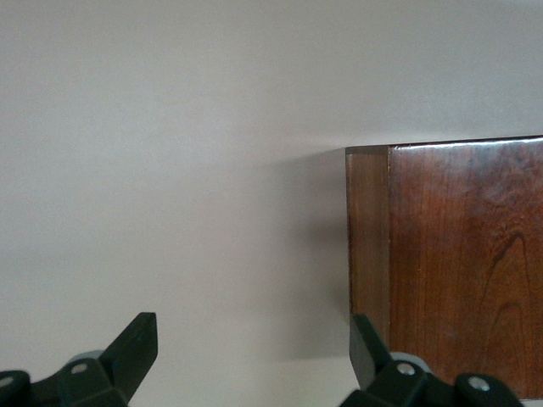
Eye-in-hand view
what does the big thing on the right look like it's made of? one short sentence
It looks like polished wood with a visible grain.
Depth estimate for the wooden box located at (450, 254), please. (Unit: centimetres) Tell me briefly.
Maybe 39.6 cm.
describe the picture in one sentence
Two black gripper fingers show at the bottom edge, with a glossy reddish-brown wooden box or cabinet on the right against a plain pale surface.
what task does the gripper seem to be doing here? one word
Approaching
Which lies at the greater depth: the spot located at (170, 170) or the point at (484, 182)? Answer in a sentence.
That's the spot located at (170, 170).
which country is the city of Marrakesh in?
Morocco
